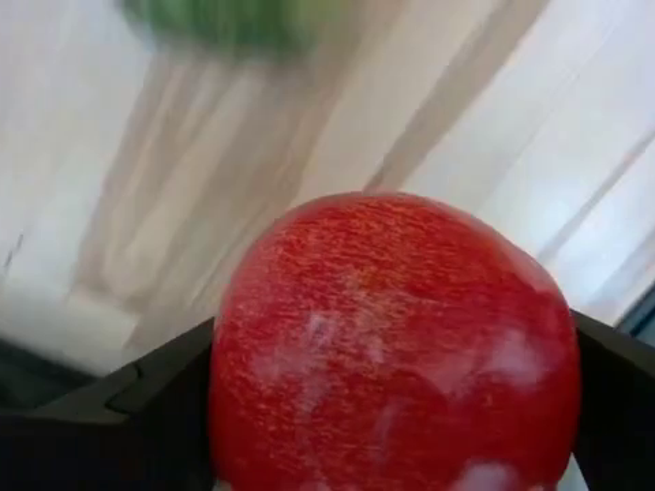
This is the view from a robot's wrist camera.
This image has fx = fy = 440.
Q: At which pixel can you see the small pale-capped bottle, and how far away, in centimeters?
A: I don't see a small pale-capped bottle.
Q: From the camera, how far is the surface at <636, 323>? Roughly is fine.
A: 21cm
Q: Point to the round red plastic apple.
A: <395, 343>
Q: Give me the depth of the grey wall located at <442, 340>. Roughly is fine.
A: I'd need a view that shows the grey wall, and this one doesn't.
